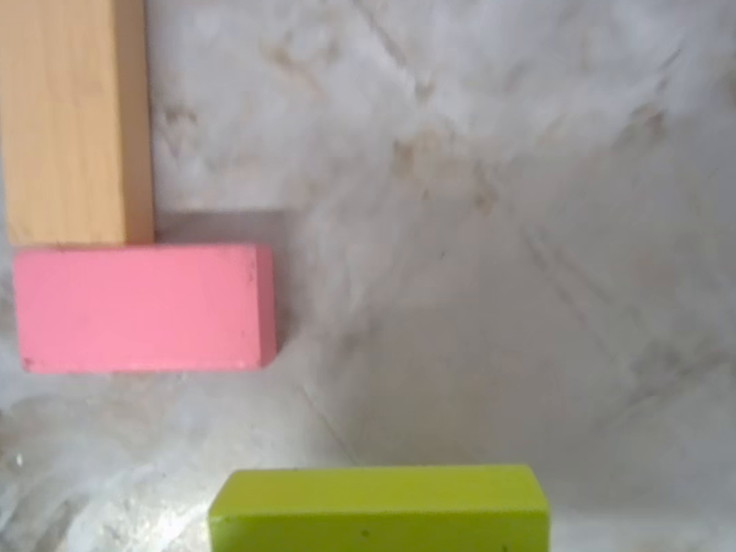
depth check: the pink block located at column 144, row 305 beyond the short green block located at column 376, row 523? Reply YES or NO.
YES.
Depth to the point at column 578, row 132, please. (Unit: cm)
About 11.9 cm.
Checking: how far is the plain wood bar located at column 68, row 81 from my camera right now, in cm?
About 11.4 cm.
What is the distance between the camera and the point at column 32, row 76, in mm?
About 115 mm.
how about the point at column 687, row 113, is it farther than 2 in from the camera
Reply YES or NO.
YES.
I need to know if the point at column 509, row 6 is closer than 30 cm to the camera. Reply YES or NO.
YES.
